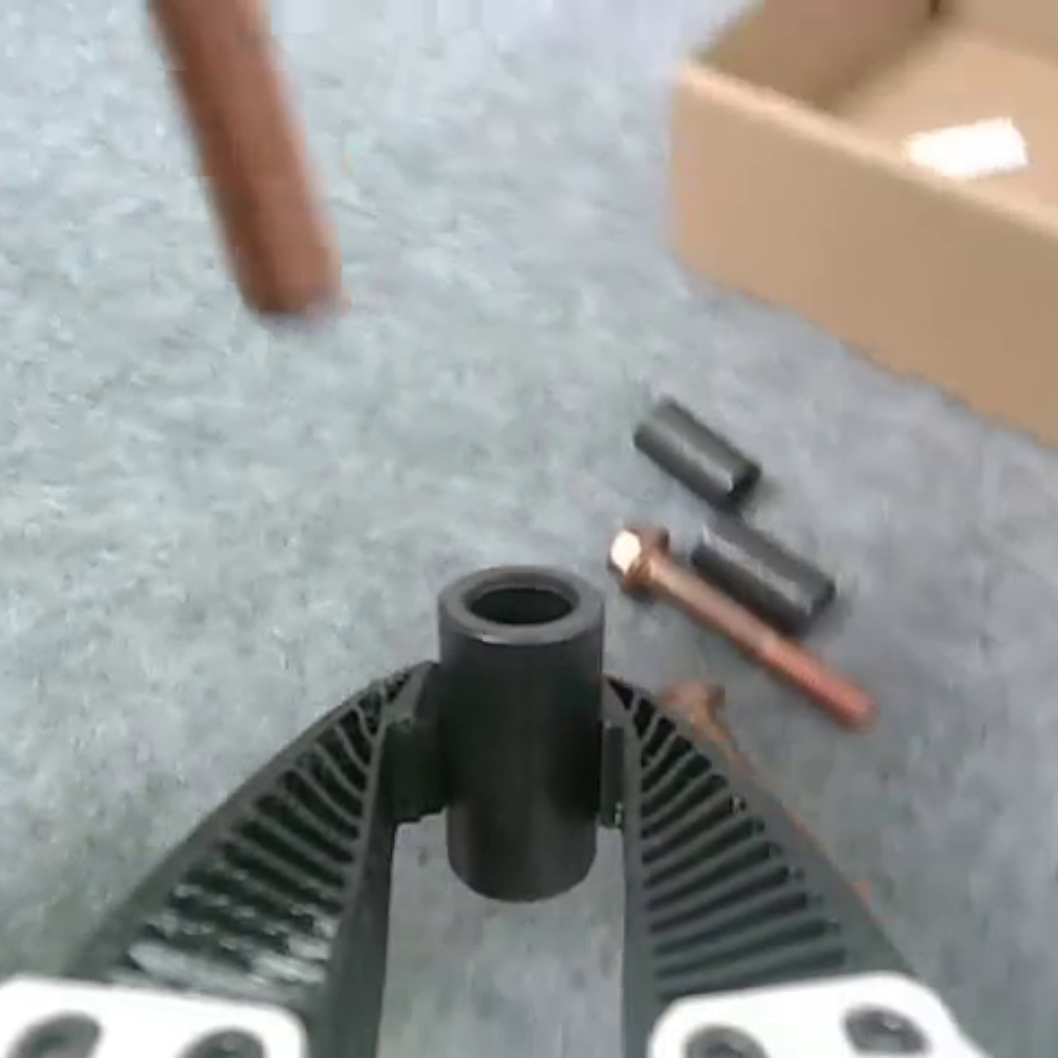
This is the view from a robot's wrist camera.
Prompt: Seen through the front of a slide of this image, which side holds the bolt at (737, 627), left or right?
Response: right

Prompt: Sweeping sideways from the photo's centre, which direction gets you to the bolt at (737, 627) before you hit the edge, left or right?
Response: right

